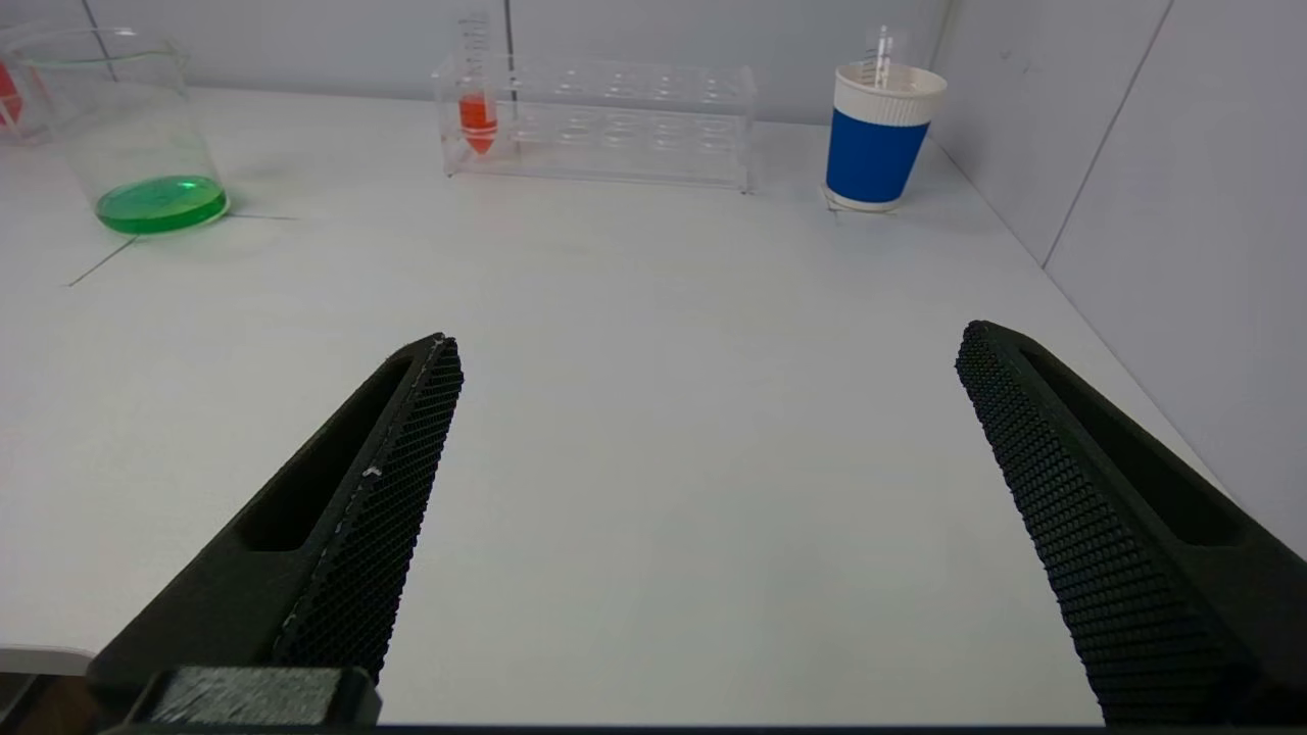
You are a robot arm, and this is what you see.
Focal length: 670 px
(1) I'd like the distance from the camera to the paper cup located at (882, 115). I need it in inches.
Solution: about 17.7 in
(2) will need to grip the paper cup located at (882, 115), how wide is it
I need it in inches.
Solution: about 2.5 in
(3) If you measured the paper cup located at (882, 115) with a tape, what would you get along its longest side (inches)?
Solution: about 3.5 in
